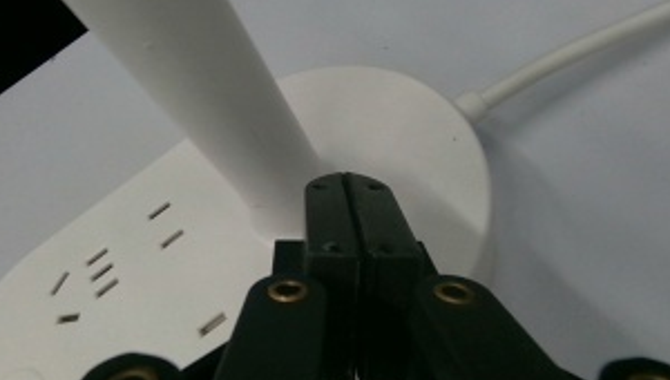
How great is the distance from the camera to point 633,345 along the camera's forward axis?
125mm

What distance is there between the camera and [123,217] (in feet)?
0.508

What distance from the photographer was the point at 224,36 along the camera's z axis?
81 millimetres

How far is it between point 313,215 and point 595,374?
0.281 ft

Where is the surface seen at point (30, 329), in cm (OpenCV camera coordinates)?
(-9.4, 4.3, 14.2)

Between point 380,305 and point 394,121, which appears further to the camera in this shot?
point 394,121

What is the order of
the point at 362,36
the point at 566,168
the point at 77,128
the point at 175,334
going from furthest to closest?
the point at 77,128 → the point at 362,36 → the point at 566,168 → the point at 175,334

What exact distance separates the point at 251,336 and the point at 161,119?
18.5cm

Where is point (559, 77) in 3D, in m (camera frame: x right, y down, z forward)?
(0.076, -0.039, 0.171)

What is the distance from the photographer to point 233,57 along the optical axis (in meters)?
0.085

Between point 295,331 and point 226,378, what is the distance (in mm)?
11

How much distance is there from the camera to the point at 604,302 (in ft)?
0.431

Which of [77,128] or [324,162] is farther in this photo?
[77,128]

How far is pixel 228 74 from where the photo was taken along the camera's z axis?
0.086m

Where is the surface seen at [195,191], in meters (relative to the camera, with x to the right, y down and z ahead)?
(-0.045, 0.000, 0.152)

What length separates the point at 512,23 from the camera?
190 millimetres

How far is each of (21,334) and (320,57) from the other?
0.507 feet

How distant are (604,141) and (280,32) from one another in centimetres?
14.6

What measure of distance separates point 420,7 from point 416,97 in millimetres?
83

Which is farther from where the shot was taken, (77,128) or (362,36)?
(77,128)

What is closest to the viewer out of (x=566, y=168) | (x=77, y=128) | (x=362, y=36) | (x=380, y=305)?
(x=380, y=305)

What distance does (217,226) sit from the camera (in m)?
0.142

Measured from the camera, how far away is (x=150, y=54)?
7.6 centimetres
